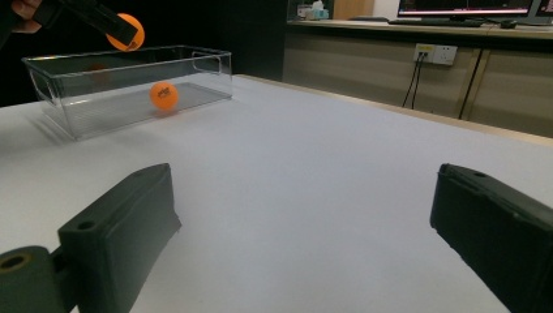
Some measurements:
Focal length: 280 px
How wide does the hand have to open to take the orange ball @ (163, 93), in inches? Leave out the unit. 1.5
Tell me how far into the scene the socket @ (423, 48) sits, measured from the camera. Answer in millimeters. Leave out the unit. 1319
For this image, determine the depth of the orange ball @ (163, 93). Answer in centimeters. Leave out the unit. 39.5
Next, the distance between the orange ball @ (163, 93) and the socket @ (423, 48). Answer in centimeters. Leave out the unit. 131.9
